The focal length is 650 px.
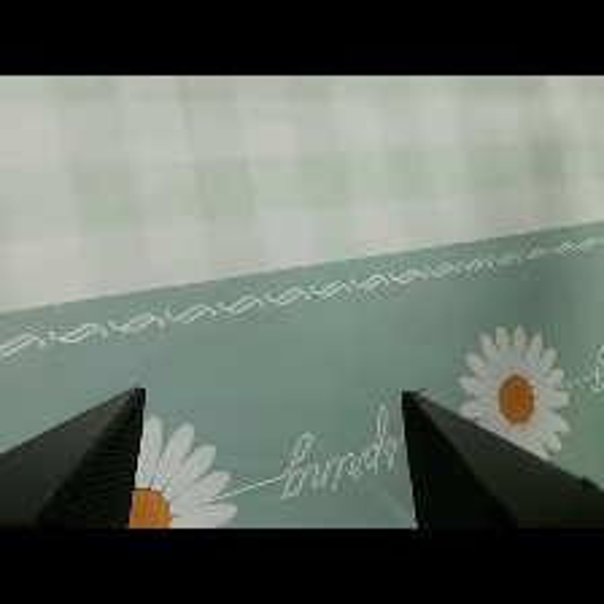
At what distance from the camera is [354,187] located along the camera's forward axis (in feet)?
1.54

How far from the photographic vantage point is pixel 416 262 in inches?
19.25

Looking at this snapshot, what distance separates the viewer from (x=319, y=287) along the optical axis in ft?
1.47

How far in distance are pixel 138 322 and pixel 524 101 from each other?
15.64 inches

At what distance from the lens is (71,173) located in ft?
1.24

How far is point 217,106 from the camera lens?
1.397 ft

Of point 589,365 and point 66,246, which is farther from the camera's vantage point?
point 589,365

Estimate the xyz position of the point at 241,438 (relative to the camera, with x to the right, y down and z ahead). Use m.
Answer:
(-0.025, 0.079, 0.405)

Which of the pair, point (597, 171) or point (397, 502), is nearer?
point (397, 502)

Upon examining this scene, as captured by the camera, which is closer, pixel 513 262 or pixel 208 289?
pixel 208 289

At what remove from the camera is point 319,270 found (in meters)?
0.45

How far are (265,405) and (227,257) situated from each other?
98mm

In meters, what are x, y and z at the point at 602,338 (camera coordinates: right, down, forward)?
(0.286, 0.023, 0.577)

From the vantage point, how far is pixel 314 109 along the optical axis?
0.46 meters

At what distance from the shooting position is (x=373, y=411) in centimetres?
45.4

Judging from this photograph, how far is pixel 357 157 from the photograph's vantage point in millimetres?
475

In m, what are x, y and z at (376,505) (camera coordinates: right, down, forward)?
(0.065, 0.133, 0.444)

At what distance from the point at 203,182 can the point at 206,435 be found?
0.526 feet

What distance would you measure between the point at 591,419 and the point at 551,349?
0.244ft

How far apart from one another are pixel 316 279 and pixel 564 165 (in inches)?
11.38

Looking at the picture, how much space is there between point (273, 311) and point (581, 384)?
0.30 m
